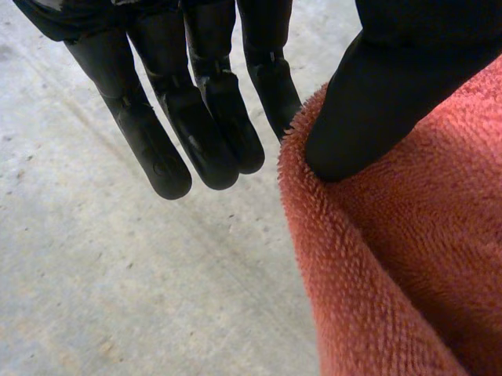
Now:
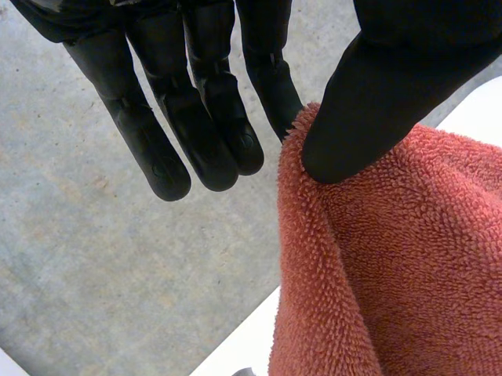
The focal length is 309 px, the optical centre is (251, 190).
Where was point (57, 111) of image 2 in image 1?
[63, 267]
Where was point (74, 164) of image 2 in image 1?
[77, 326]
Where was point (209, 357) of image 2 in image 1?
out of view
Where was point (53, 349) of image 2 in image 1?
out of view
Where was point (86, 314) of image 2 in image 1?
out of view
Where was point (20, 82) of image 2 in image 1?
[28, 241]
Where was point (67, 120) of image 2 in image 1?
[73, 275]
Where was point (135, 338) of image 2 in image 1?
out of view
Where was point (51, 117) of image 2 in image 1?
[55, 275]
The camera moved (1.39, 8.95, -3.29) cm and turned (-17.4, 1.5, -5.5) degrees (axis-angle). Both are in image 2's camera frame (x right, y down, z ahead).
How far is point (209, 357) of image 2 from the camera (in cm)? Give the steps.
In image 1: out of view, so can't triangulate
Depth: about 63.4 cm
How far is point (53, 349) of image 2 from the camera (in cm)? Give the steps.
In image 1: out of view, so can't triangulate
Depth: about 57.6 cm
